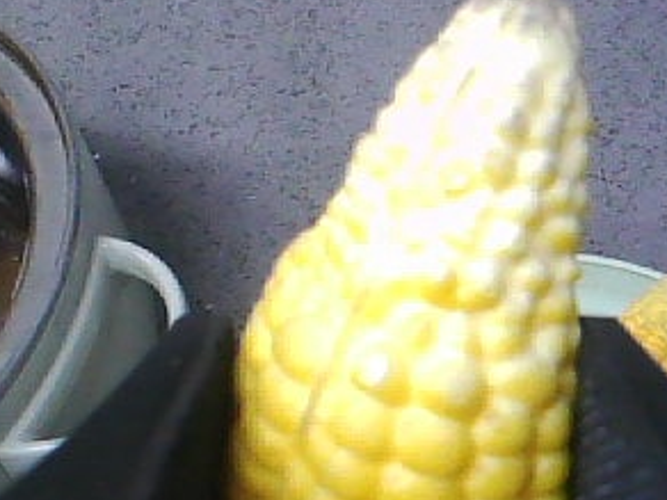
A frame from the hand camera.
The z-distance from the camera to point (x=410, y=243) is 10.7 centimeters.
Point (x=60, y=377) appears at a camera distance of 34.8 centimeters.
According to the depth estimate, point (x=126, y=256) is 36.1 centimeters from the camera.
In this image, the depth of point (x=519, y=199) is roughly 10.6 centimeters.
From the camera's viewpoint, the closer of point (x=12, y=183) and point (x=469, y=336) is point (x=469, y=336).
